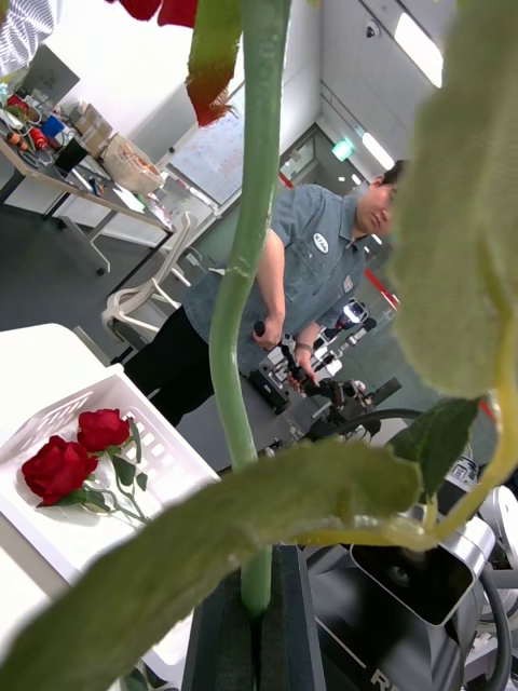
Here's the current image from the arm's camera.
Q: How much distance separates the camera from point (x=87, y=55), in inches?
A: 86.9 inches.
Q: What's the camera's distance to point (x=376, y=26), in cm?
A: 348.3 centimeters.
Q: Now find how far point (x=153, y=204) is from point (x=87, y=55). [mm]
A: 910 millimeters.
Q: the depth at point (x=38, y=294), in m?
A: 2.391 meters.
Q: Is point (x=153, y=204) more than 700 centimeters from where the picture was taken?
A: No.
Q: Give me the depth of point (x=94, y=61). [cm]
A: 226.0 centimeters.
